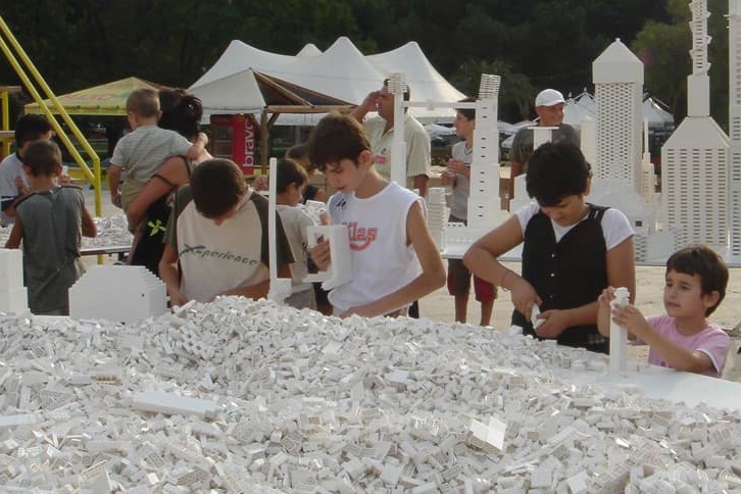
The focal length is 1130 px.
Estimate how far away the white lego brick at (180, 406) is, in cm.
235.9
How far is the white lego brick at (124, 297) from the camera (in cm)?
342.6
